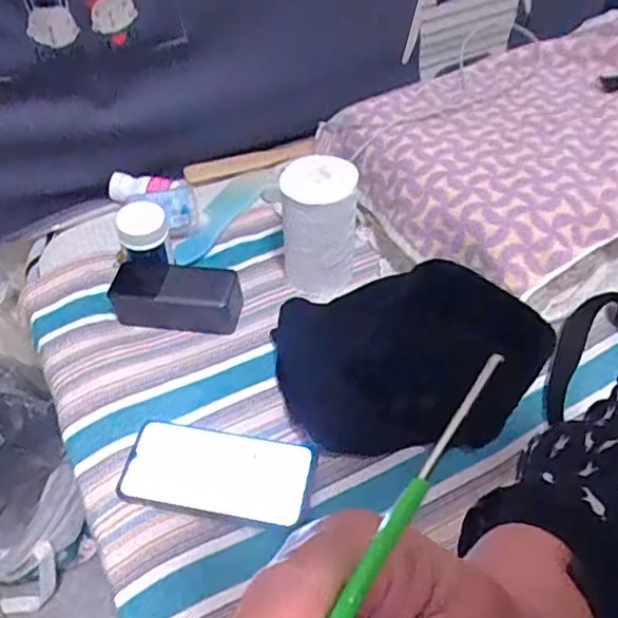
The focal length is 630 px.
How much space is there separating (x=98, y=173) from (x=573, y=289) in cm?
60.2

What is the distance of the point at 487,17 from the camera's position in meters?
1.125

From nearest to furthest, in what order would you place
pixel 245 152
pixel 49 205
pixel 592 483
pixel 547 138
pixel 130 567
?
pixel 592 483, pixel 130 567, pixel 547 138, pixel 49 205, pixel 245 152

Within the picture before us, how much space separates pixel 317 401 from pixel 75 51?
18.64 inches

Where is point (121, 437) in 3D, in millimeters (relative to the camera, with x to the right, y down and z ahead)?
(-180, 123, 605)

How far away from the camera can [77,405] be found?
62.6 centimetres

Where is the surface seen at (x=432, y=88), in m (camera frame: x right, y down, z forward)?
(0.177, -0.315, 0.898)

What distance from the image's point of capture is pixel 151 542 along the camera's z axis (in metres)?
0.523

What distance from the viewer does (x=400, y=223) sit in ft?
2.290

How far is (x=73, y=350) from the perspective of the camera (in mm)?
671

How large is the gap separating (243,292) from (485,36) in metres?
0.751

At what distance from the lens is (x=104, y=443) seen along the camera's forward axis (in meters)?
0.609

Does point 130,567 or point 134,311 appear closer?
point 130,567

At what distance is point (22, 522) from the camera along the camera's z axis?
858 mm

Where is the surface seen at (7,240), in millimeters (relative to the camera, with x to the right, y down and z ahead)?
(-400, -90, 836)

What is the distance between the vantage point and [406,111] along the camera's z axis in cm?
82.3

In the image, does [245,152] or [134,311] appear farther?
[245,152]

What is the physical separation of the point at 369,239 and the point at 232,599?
0.445m

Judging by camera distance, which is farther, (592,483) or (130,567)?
(130,567)

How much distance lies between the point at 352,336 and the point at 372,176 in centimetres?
26.0

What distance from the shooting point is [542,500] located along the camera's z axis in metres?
0.266

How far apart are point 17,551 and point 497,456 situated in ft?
2.245

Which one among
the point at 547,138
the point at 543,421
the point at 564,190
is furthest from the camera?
the point at 547,138
